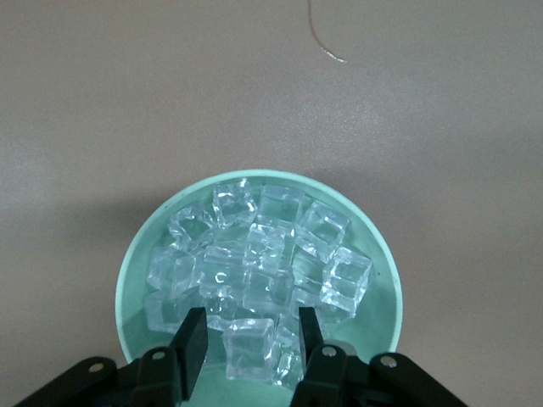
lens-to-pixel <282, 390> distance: 0.174 m
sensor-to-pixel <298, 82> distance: 0.193 m
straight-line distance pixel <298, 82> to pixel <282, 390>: 0.172 m
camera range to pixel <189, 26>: 0.189 m
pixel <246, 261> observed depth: 0.167 m
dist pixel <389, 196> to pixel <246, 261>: 0.097 m
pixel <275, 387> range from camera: 0.175 m
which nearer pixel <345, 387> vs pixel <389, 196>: Pixel <345, 387>
